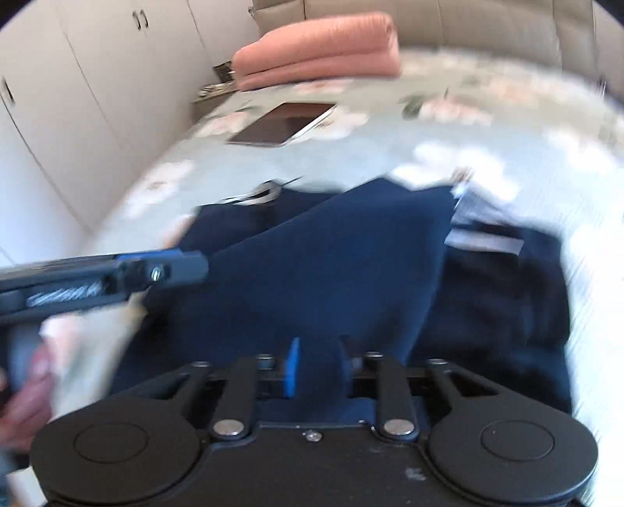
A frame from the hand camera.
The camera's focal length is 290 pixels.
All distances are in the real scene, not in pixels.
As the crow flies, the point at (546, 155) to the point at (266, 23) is 148.8 centimetres.
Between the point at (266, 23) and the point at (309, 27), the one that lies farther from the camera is the point at (266, 23).
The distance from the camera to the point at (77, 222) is 97.1 centimetres.
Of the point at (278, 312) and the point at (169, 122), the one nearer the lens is the point at (278, 312).
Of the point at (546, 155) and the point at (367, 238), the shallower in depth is the point at (367, 238).
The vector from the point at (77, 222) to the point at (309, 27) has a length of 126.5 centimetres.
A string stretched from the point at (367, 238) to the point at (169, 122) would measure 163.1 centimetres.
